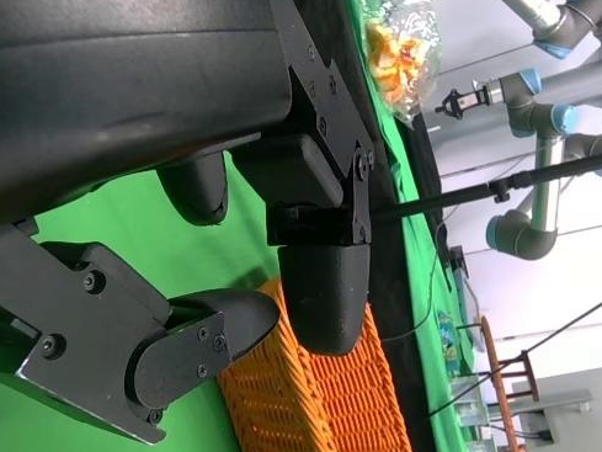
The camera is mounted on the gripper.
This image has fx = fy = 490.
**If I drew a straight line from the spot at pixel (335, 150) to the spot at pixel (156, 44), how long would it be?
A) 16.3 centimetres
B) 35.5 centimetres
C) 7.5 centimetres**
C)

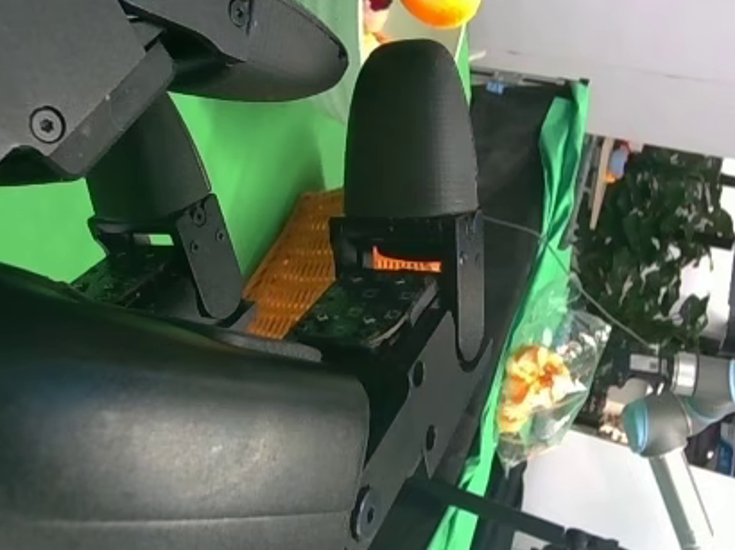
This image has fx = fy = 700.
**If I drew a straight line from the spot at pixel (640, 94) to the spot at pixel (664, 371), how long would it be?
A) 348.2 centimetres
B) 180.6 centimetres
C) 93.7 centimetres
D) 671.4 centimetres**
B)

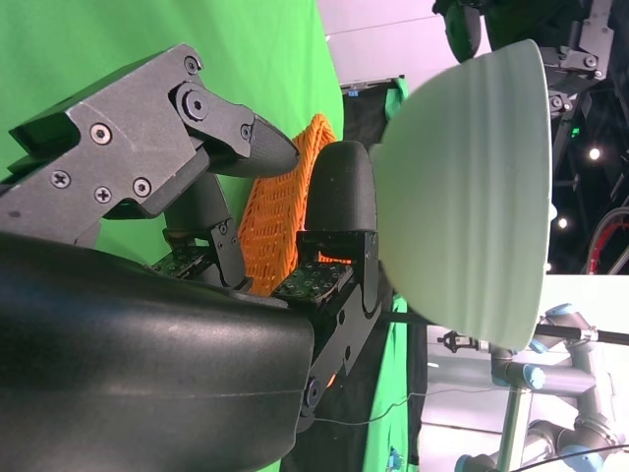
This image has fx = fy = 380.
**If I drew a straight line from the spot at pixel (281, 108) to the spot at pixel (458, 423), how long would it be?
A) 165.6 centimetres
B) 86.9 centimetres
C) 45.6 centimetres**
A)

